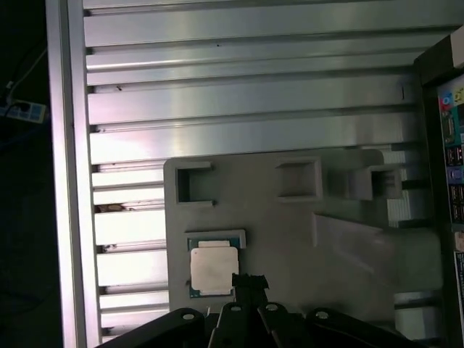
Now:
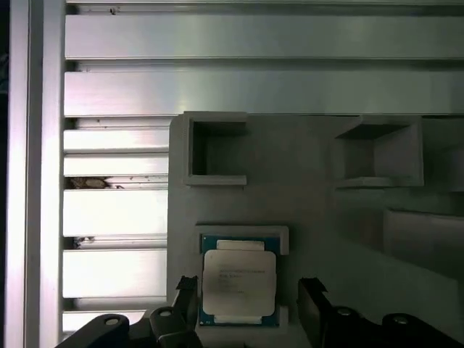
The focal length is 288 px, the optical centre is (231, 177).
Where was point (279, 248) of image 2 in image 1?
[239, 244]
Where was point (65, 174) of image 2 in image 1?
[94, 203]
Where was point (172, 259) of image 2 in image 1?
[170, 256]
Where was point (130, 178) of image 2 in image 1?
[138, 202]
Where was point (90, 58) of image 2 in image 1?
[106, 122]
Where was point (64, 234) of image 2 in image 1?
[97, 244]
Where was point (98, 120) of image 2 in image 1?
[113, 164]
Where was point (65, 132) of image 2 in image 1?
[93, 174]
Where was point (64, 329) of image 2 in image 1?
[101, 307]
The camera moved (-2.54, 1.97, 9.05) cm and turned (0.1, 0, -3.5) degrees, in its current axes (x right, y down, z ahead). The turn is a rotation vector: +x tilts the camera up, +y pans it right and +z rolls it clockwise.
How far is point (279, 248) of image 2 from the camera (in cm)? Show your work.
Same point in image 1: (239, 244)
Lens distortion: small
Without the rotation = (239, 244) rotated by (-0.1, 0, 3.5) degrees = (235, 245)
Disparity in x = 235 - 279 = -44 px
Pixels from centre = 235 - 231 = 4 px
Depth = (focal length × move right - pixels from centre × move ahead) / disparity = (288 × (-2.54) - 4 × 9.05) / (-44) = (-731.52 - 36.2) / (-44) = -767.72 / (-44) = 17.4 cm
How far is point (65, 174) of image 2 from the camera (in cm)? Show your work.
Same point in image 1: (94, 203)
Lens distortion: small
Without the rotation = (94, 203) rotated by (-0.1, 0, 3.5) degrees = (93, 195)
Disparity in x = 93 - 65 = 28 px
Pixels from centre = 93 - 231 = -138 px
Depth = (focal length × move right - pixels from centre × move ahead) / disparity = (288 × (-2.54) - (-138) × 9.05) / 28 = (-731.52 - (-1248.9)) / 28 = 517.38 / 28 = 18.5 cm
